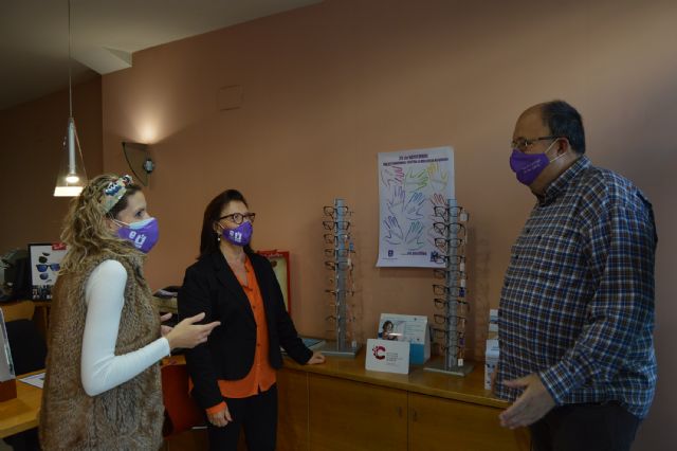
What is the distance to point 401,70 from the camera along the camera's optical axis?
8.39ft

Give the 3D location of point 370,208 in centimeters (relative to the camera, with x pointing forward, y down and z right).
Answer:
(269, -9, 17)

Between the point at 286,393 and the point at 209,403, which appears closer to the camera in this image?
the point at 209,403

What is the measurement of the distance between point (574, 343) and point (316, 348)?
1.56 metres

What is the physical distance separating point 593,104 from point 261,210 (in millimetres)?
1908

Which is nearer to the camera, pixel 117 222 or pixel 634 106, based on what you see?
pixel 117 222

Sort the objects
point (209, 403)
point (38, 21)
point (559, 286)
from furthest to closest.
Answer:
1. point (38, 21)
2. point (209, 403)
3. point (559, 286)

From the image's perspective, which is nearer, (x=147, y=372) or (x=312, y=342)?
(x=147, y=372)

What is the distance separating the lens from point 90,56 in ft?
12.5

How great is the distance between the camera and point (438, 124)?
8.09ft

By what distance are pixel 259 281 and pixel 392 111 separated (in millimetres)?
1128

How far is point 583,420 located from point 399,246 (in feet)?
4.56

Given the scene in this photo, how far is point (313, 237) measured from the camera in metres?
2.91

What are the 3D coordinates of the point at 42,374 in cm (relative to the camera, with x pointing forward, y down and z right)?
(231, 69, -137)

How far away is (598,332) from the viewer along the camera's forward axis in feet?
3.92

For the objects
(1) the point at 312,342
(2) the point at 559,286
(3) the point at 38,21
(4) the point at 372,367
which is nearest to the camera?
(2) the point at 559,286

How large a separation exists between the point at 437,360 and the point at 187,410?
116 cm

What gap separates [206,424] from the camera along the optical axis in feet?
6.66

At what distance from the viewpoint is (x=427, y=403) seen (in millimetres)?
2039

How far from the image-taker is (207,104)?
132 inches

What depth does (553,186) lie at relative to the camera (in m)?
1.45

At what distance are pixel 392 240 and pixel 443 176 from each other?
0.43 meters

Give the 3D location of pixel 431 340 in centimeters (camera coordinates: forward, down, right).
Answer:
(247, 57, 46)
